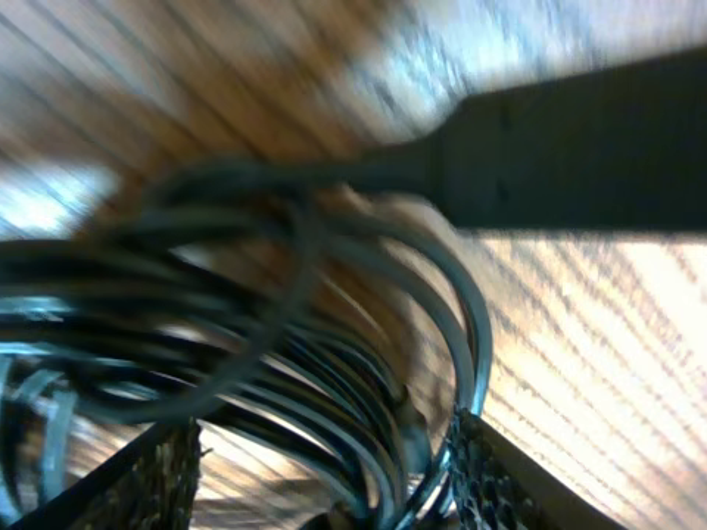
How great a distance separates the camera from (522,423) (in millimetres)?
129

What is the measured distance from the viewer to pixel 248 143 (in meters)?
0.074

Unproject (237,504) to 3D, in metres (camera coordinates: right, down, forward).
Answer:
(-0.031, 0.064, 0.126)

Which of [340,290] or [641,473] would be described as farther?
[641,473]

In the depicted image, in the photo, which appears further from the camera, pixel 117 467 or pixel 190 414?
pixel 190 414

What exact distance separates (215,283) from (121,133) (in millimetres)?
30

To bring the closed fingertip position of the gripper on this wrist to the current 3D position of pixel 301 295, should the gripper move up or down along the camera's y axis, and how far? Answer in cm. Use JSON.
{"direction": "up", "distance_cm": 2.8}

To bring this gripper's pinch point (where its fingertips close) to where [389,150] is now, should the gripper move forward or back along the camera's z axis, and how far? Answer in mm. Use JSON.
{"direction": "back", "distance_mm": 18}

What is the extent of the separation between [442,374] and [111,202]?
3.07 inches

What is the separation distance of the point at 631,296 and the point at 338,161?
0.075 metres

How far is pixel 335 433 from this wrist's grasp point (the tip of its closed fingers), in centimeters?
0.7

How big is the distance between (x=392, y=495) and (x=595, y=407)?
61 mm

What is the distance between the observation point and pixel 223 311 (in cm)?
8.6

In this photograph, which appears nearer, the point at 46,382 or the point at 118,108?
the point at 118,108

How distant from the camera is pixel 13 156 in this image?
0.068 m

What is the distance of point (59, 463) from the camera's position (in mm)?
102

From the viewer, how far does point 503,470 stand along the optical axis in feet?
0.228

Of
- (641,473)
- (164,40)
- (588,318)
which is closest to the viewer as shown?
(164,40)

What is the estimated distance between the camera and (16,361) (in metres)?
0.086

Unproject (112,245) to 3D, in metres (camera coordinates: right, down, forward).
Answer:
(-0.040, -0.003, 0.078)

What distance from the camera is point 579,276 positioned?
102 mm

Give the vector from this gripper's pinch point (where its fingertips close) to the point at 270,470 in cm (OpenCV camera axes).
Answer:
(-1.6, 1.8, 2.5)

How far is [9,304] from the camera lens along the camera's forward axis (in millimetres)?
79

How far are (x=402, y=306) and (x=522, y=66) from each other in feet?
0.158

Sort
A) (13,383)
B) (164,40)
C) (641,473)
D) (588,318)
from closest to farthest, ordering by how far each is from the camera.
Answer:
(164,40), (13,383), (588,318), (641,473)

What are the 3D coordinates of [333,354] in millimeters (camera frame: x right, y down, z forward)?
(-4, 18, 96)
